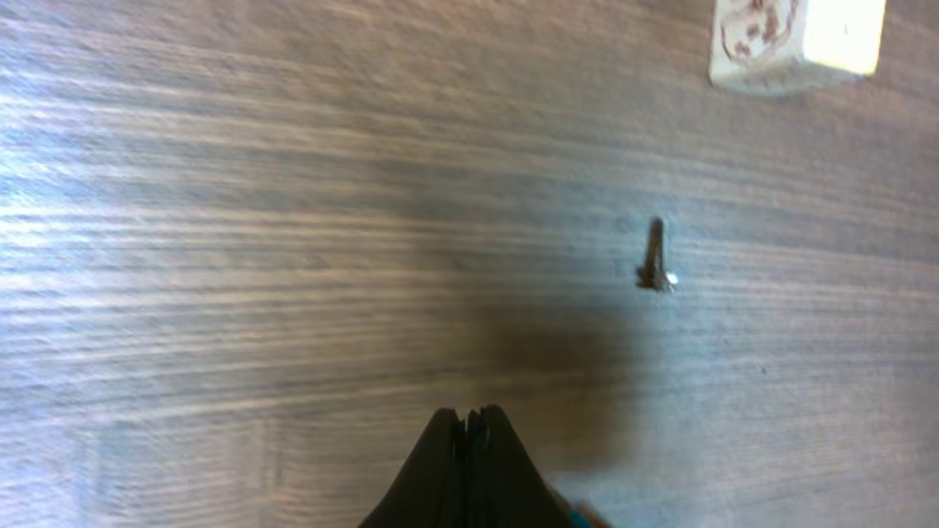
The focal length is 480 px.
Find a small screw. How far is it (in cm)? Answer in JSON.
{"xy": [660, 280], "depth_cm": 15.2}
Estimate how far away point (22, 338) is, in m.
0.10
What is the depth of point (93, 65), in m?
0.09
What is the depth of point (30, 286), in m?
0.09
